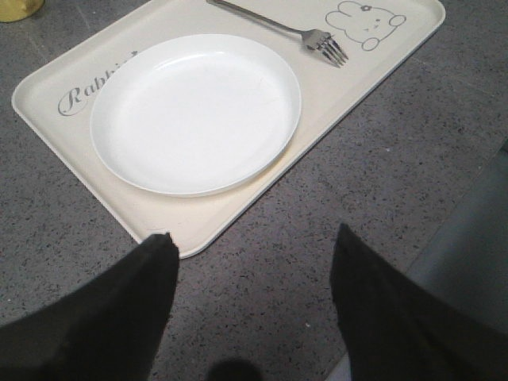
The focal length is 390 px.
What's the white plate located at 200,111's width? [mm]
Around 182 mm

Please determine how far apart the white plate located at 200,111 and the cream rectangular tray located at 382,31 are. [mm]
Around 205 mm

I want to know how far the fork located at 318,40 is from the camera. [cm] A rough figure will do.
Around 38 cm

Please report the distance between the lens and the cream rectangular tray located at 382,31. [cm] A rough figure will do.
Around 40 cm

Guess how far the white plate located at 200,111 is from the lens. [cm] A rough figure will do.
Around 36 cm

